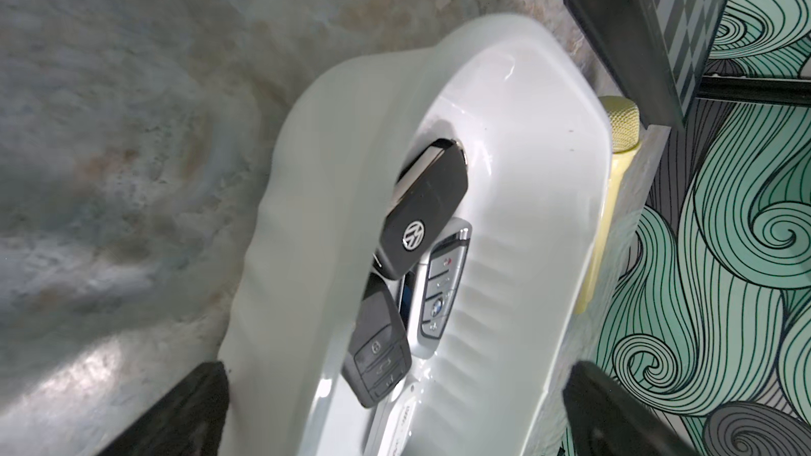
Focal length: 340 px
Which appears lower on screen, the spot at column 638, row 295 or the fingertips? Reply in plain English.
In the photo, the fingertips appear lower than the spot at column 638, row 295.
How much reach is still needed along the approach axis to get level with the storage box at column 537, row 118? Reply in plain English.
Along the gripper's pointing direction, the storage box at column 537, row 118 lies ahead of the fingertips by 3.7 inches.
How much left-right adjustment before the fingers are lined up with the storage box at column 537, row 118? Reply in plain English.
The lateral shift required before the jaws line up with the storage box at column 537, row 118 is 2.6 inches right.
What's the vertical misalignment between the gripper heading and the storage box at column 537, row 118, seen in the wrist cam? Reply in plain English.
In the end effector frame, the vertical misalignment between the approach axis and the storage box at column 537, row 118 is 1.5 inches up.
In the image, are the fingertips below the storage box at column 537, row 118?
Yes.
